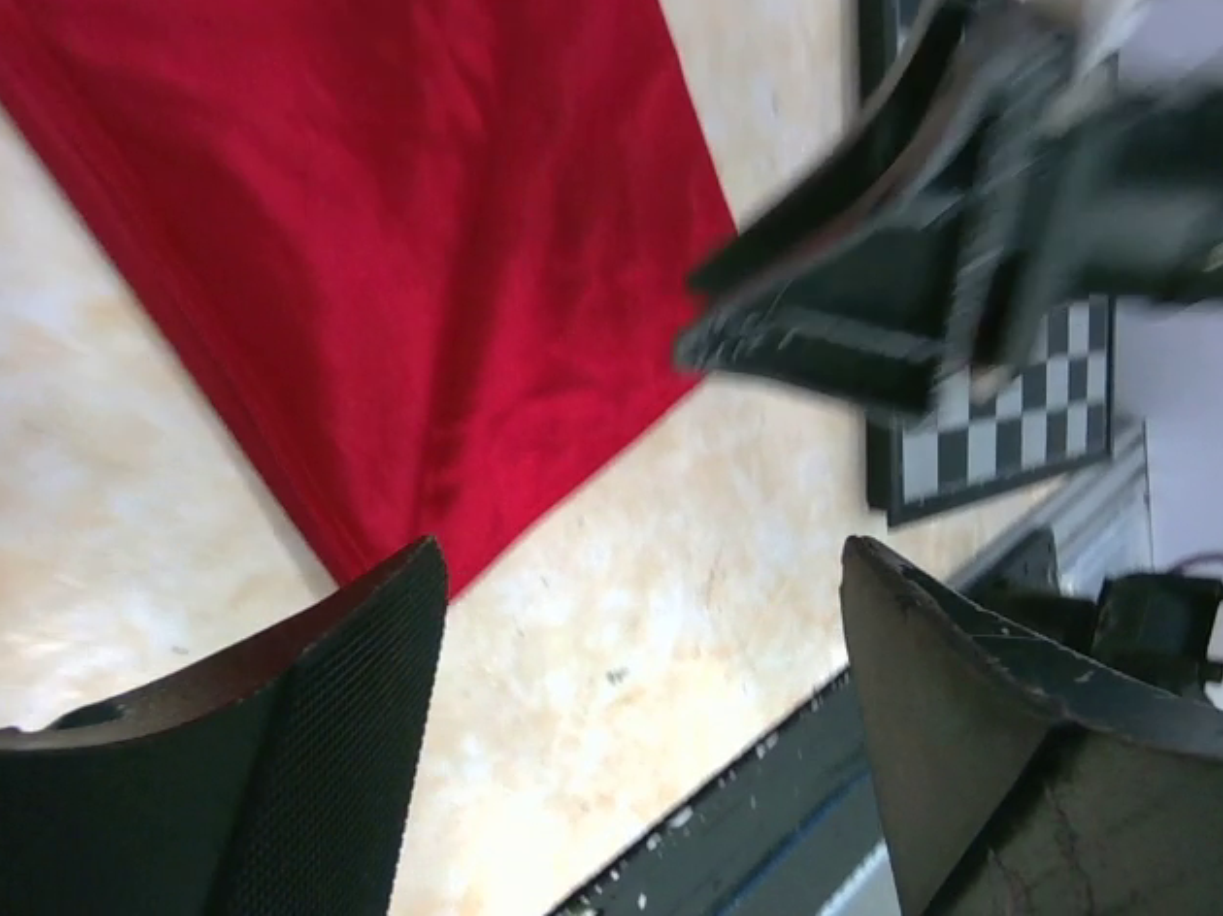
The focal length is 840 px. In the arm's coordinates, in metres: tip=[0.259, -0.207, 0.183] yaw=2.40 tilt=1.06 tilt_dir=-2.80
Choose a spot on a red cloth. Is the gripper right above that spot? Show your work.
Red cloth: pixel (381, 169)
Going straight down, the gripper lands at: (323, 513)
Offset right in the image: about 0.016 m
Offset up in the image: about 0.115 m
Image right, in the arm's axes = (cos(yaw), sin(yaw)) = (cos(2.40), sin(2.40)) = (-0.737, 0.675)
Image up, in the arm's axes = (-sin(yaw), cos(yaw)) = (-0.675, -0.737)
Move = offset right * image right + offset up * image up = 0.016 * (-0.737, 0.675) + 0.115 * (-0.675, -0.737) = (-0.089, -0.074) m
Target = tip + move = (0.259, -0.207) + (-0.089, -0.074) = (0.170, -0.281) m
Length of the move = sqrt((-0.089)^2 + (-0.074)^2) = 0.116 m
Lined up (within 0.02 m)? 0.116 >= 0.02, so no
